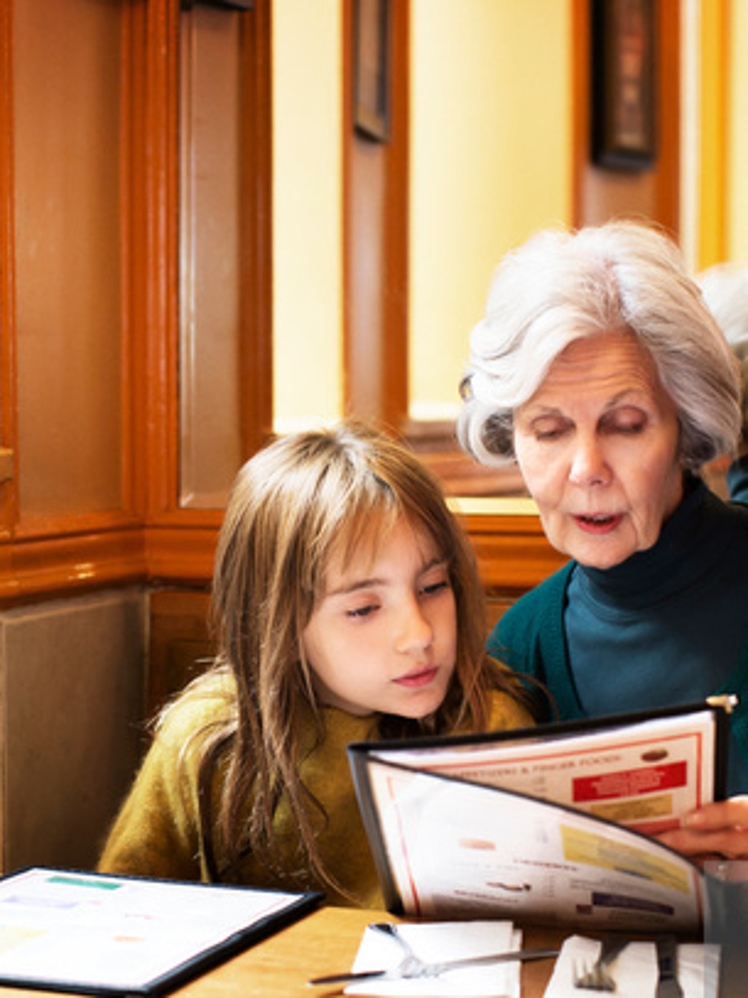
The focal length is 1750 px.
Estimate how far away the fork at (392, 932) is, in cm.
151.3
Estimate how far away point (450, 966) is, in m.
1.463
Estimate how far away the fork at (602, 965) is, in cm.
144.6
